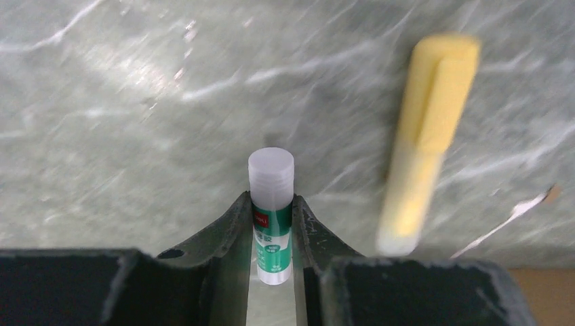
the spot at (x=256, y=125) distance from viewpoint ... 0.134 m.
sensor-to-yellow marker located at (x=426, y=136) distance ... 0.121 m.
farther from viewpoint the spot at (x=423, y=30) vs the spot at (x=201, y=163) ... The spot at (x=201, y=163).
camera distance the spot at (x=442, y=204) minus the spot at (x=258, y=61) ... 0.048 m.
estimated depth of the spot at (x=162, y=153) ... 0.140 m.
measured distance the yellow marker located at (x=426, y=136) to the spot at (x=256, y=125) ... 0.073 m.
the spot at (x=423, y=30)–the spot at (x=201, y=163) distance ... 0.113 m.
